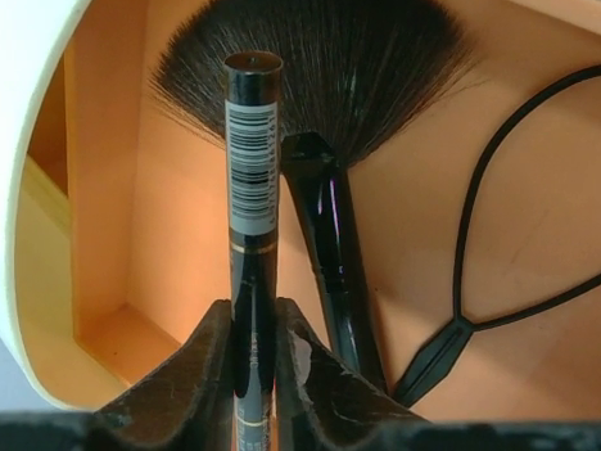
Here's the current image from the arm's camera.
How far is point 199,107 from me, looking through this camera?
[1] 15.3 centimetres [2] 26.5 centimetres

1

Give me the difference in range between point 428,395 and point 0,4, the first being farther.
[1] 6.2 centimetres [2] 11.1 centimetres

1

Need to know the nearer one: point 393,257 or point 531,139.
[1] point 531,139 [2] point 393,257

1

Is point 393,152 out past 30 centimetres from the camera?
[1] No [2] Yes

1

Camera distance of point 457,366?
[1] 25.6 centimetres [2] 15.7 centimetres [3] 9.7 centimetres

2

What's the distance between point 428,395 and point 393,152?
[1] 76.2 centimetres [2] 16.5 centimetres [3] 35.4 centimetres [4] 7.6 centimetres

4

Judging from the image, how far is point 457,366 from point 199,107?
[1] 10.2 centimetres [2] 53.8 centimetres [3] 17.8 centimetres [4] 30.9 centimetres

1

